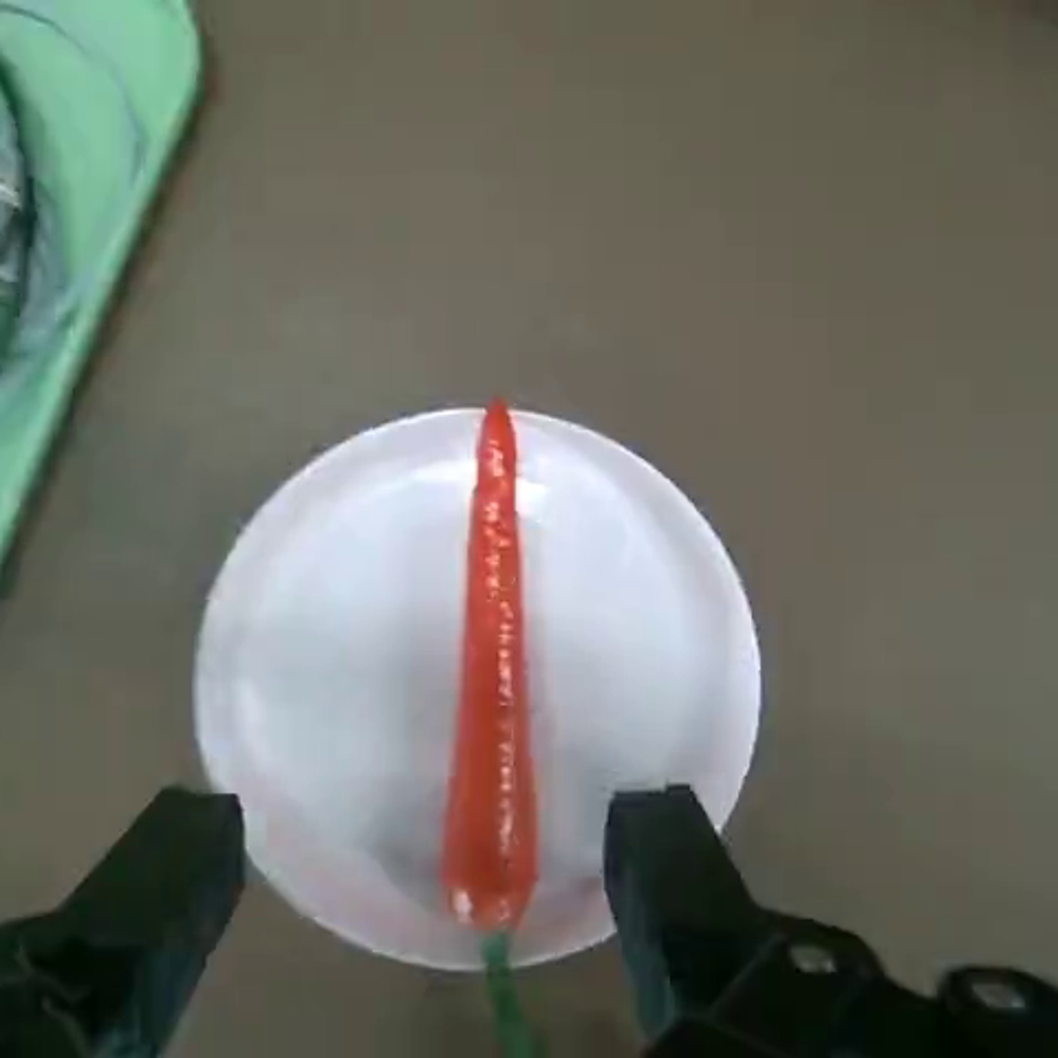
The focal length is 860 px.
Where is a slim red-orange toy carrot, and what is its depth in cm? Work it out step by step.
Pixel: (490, 664)
Edge pixels: (485, 411), (490, 995)
Span in pixels = √((490 − 485)² + (995 − 411)²) = 584 px
Actual span ≈ 20.2 cm
Depth = focal length × actual span / span in pixels = 860 × 20.2 / 584 = 29.7 cm
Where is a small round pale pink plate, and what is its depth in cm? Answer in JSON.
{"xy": [325, 664], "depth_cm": 28.7}
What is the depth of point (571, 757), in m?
0.293
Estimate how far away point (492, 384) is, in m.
0.296
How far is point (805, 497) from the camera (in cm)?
29.9
